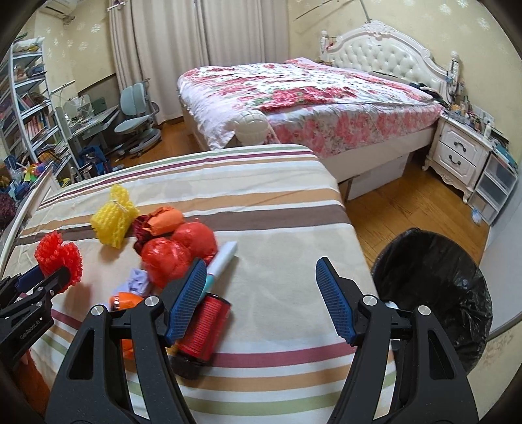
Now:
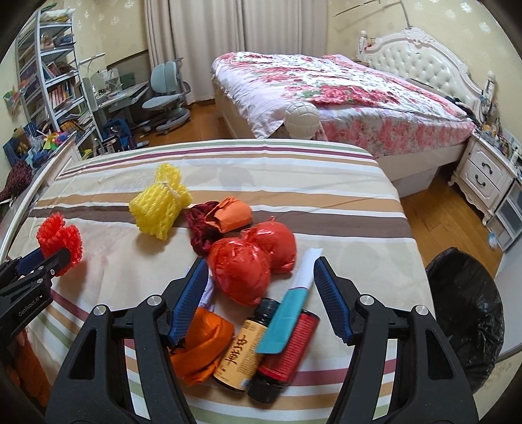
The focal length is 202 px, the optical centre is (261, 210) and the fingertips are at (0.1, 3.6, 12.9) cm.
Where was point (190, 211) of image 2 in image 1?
[135, 222]
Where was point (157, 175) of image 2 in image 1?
[110, 195]
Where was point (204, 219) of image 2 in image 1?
[143, 226]
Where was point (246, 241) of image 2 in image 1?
[169, 239]
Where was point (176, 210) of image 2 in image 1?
[126, 223]
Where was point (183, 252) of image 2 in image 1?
[134, 257]
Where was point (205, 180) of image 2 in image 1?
[153, 196]
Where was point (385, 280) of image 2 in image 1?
[310, 267]
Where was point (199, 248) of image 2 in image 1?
[139, 250]
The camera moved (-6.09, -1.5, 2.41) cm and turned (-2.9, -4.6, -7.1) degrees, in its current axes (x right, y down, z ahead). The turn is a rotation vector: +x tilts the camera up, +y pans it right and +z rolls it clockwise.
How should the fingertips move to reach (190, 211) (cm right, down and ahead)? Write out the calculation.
Same point in image 1: (135, 222)
Lens distortion: too large to triangulate
Depth ≈ 19.0 cm
Right of the camera ≈ -7.1 cm
Down from the camera ≈ 0.1 cm
Offset = (right, down, depth) - fingertips = (-7.1, 0.1, 19.0) - (0.1, 3.6, 12.9) = (-7.2, -3.5, 6.1) cm
Between the fingers? no
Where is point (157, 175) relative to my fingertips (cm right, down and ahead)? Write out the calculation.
Same point in image 1: (110, 195)
Lens distortion: too large to triangulate
Depth ≈ 19.2 cm
Right of the camera ≈ -11.2 cm
Down from the camera ≈ -3.8 cm
Offset = (right, down, depth) - fingertips = (-11.2, -3.8, 19.2) - (0.1, 3.6, 12.9) = (-11.3, -7.4, 6.3) cm
Between the fingers? no
